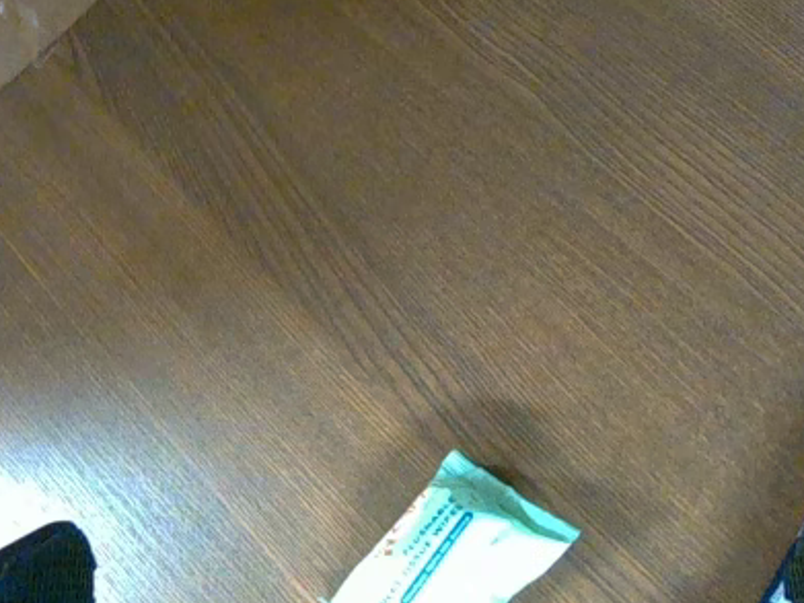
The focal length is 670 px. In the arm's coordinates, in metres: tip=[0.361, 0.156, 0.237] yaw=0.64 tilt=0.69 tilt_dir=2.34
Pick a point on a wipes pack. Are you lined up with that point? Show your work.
Wipes pack: pixel (471, 544)
Going straight down, the gripper lands at: (514, 504)
Error right in the picture ≈ -0.018 m
Error up in the picture ≈ -0.016 m
Picture right, in the arm's axes = (cos(yaw), sin(yaw)) = (cos(0.64), sin(0.64)) = (0.802, 0.597)
Picture up, in the arm's axes = (-sin(yaw), cos(yaw)) = (-0.597, 0.802)
Move = error right * picture right + error up * picture up = -0.018 * (0.802, 0.597) + (-0.016) * (-0.597, 0.802) = (-0.005, -0.024) m
New position = tip + move = (0.361, 0.156) + (-0.005, -0.024) = (0.356, 0.132) m
Length of the move = sqrt((-0.005)^2 + (-0.024)^2) = 0.025 m
Lined up (within 0.02 m)? 0.025 >= 0.02, so no
